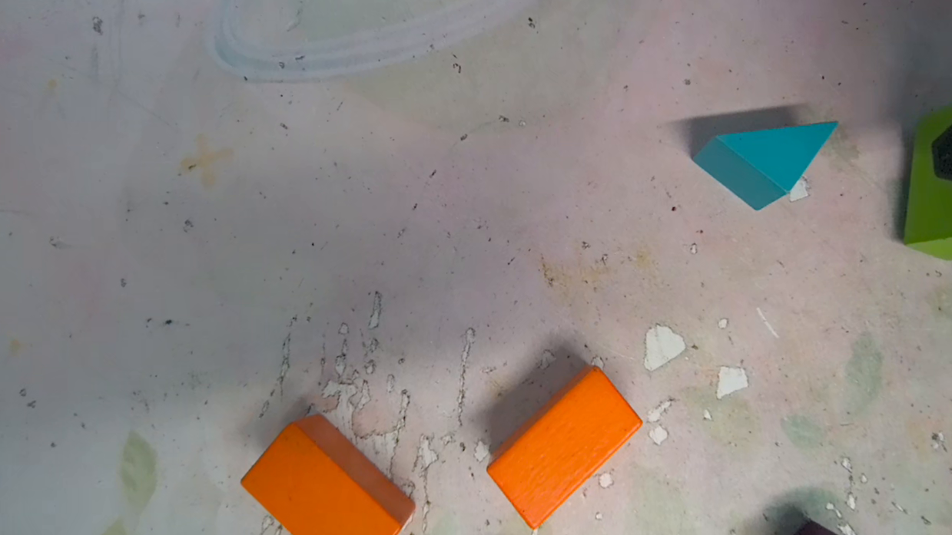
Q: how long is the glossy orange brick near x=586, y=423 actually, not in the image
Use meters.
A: My estimate is 0.058 meters.
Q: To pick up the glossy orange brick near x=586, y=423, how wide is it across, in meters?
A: About 0.031 meters, judging by the image.
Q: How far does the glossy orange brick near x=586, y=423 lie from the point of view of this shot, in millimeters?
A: I'd estimate 206 millimeters.
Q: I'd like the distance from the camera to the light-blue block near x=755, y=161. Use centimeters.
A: About 22.1 centimeters from the camera.
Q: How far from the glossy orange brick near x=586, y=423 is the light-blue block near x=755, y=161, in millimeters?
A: Just about 126 millimeters.
